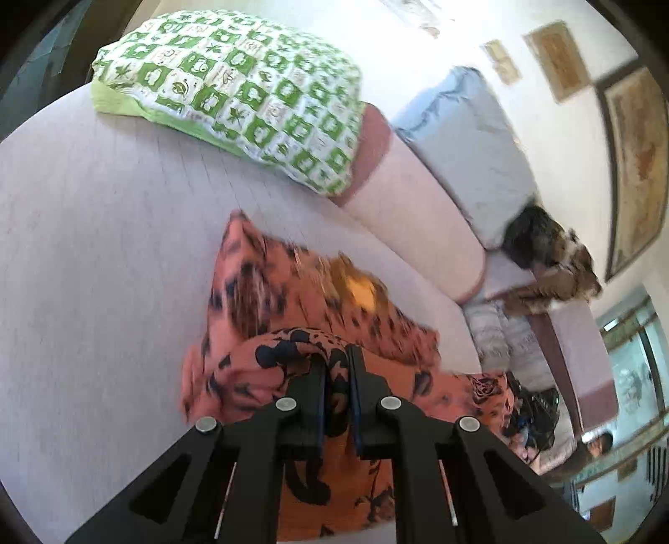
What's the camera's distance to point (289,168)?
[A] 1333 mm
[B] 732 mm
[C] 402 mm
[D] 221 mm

[C]

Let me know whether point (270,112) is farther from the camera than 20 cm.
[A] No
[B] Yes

[B]

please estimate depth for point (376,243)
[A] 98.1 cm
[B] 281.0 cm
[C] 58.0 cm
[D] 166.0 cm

[C]

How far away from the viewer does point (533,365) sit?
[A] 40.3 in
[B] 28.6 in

[B]

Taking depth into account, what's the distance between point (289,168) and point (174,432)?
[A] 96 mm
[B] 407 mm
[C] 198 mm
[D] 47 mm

[B]

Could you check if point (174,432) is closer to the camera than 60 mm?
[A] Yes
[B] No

[B]

